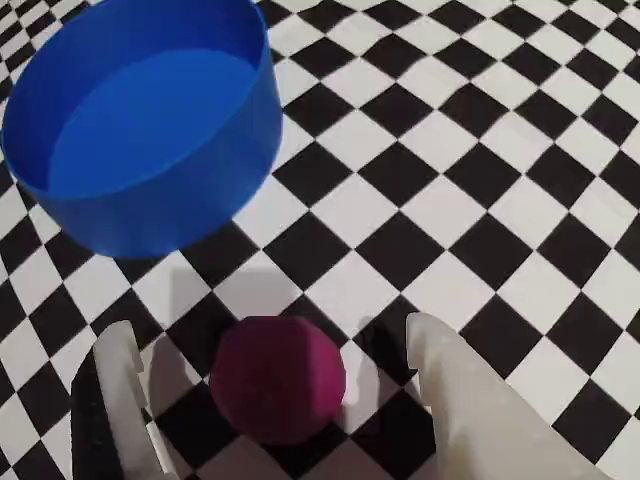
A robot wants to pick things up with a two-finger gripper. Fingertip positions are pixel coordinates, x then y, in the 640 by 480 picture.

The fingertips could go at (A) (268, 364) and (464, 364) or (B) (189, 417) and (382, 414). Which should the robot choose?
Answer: B

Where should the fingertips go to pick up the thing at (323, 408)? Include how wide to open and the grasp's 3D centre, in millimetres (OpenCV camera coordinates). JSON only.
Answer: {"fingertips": [[205, 446], [365, 326]], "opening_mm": 56, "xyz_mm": [-20, 41, 140]}

